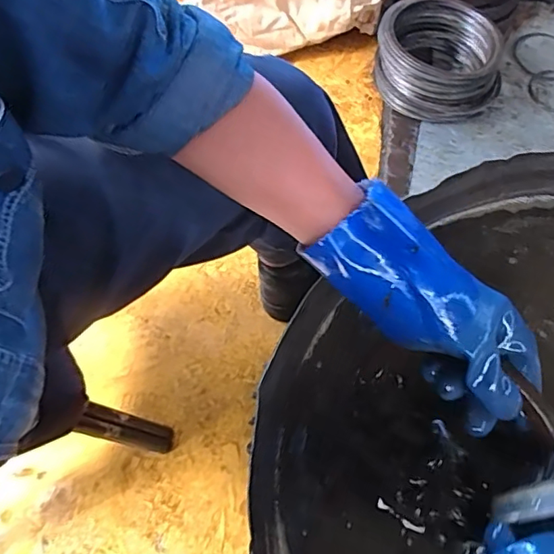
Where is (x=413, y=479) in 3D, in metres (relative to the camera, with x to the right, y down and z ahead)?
(0.119, 0.168, 0.433)

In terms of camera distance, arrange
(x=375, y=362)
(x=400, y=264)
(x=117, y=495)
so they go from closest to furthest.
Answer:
(x=400, y=264) → (x=375, y=362) → (x=117, y=495)

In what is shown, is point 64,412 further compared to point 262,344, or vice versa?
point 262,344

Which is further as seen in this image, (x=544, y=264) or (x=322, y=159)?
(x=544, y=264)

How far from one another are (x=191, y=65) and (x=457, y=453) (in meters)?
0.37

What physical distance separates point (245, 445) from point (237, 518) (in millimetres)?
90

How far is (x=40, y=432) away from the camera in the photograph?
60.5cm

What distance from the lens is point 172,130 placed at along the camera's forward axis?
35.3cm

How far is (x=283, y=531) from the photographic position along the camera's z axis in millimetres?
440

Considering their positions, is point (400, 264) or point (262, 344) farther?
point (262, 344)

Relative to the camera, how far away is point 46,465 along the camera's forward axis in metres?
0.82

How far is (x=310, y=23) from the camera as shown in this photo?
3.226 ft

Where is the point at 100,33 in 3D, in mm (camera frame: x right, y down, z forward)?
(-86, -126, 279)

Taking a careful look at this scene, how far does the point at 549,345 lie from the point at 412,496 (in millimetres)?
187

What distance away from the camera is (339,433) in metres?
0.47

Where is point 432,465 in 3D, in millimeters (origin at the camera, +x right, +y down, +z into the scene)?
(135, 159, 434)

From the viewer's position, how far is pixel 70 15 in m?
0.27

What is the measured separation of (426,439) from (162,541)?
1.468 ft

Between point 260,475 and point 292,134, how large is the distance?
282 mm

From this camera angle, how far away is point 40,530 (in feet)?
2.57

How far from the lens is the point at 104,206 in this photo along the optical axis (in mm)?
459

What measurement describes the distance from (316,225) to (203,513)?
0.52 m

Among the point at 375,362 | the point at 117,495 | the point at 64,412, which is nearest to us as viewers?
the point at 375,362
